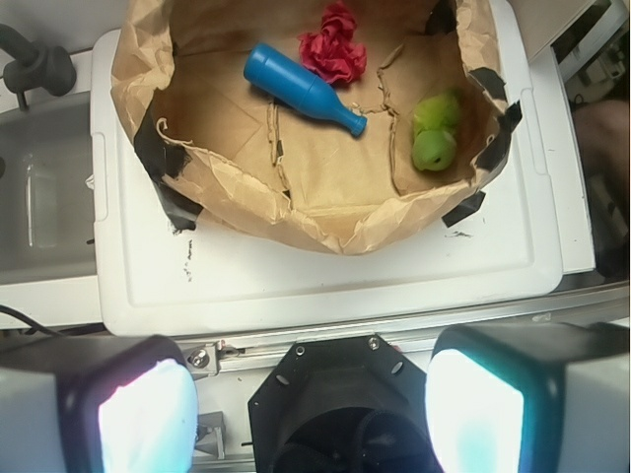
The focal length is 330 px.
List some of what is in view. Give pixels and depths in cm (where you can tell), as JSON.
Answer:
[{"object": "green toy", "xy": [434, 138], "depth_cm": 25.5}, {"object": "red cloth", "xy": [336, 48], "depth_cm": 26.6}, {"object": "crumpled paper bag", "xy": [296, 212]}, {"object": "white tray", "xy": [296, 286], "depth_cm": 27.9}, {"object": "blue bottle", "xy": [300, 89], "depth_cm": 26.6}]

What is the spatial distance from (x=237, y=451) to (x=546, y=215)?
1.123 ft

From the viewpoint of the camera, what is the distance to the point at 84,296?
298 mm

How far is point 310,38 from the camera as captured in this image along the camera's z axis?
0.268 metres

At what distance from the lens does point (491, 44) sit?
0.571 feet

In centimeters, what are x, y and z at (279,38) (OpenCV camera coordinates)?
(-1.9, -18.7, 29.3)

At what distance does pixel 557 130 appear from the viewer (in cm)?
28.1

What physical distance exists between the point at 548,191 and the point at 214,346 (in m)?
0.326

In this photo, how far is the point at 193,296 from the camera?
0.924 ft

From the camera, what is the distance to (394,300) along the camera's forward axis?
0.904 feet

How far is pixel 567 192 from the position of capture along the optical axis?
0.910 ft

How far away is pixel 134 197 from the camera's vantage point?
0.951 feet

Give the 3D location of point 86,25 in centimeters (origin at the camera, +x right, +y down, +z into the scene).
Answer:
(-20.8, -21.0, 28.9)

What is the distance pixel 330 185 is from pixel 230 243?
0.101 meters

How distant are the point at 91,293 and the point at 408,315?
0.292 m
